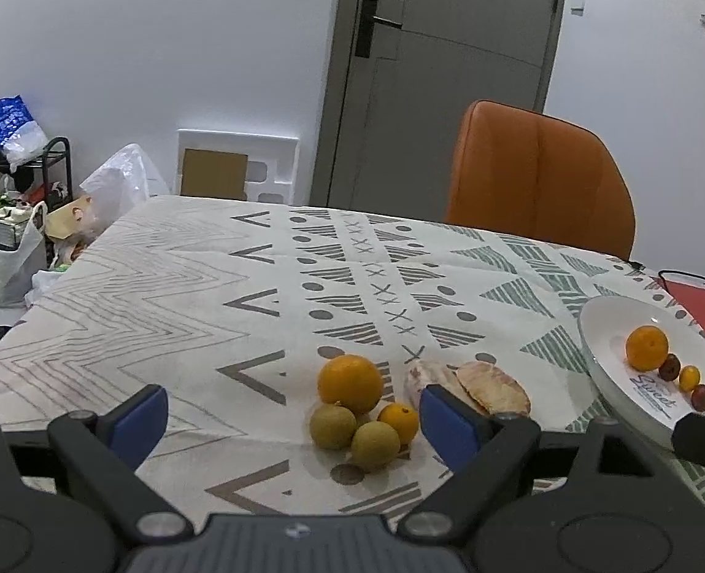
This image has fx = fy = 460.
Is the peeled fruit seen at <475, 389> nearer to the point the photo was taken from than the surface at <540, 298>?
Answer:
Yes
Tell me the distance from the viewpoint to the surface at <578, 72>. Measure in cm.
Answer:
144.4
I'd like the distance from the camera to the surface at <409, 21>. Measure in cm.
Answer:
148.8
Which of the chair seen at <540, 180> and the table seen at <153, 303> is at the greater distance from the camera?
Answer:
chair
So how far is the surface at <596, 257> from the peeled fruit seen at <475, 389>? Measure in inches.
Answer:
17.4
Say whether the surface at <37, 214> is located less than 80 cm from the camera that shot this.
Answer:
No
